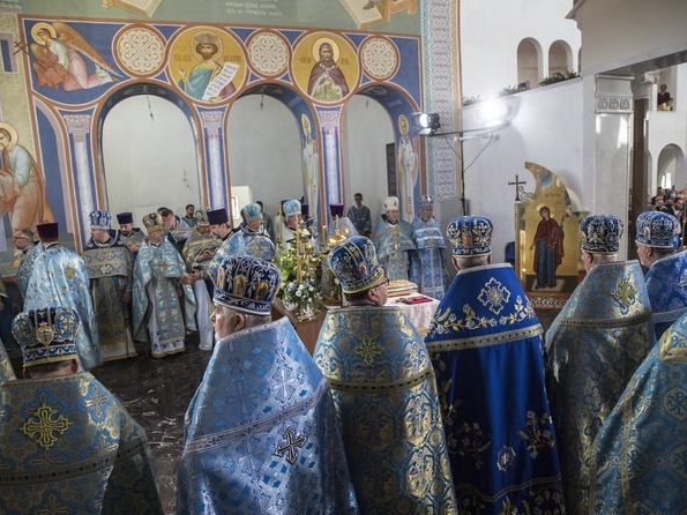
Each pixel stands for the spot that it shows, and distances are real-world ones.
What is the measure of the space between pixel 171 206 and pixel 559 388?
44.2ft

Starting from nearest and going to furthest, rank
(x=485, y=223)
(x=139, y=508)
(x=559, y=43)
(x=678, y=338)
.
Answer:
(x=678, y=338)
(x=139, y=508)
(x=485, y=223)
(x=559, y=43)

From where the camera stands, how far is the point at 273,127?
1581 centimetres

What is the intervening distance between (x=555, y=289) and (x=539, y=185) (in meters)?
1.60

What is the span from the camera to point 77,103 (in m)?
8.97

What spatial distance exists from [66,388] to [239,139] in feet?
47.2

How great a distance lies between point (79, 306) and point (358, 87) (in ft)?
21.4

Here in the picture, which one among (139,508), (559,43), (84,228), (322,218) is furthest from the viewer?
(559,43)

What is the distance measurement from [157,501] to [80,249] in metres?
8.01

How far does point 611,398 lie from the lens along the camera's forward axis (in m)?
2.90

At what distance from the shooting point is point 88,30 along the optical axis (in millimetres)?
8948

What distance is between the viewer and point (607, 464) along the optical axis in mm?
1925

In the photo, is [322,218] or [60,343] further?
[322,218]

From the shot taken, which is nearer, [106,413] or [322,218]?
[106,413]

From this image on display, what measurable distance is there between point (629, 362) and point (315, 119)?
28.0 feet

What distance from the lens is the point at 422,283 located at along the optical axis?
969 centimetres

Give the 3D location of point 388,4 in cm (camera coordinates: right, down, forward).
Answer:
(87, -490, 1074)

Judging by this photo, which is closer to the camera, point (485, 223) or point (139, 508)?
point (139, 508)

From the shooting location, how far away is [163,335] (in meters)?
7.46

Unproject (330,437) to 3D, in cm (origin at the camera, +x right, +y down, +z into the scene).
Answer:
(-5, 69, 214)

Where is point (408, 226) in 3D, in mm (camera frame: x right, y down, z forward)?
(1142, -540, 9788)

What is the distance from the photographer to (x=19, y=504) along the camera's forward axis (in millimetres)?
1851

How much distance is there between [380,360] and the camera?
227cm
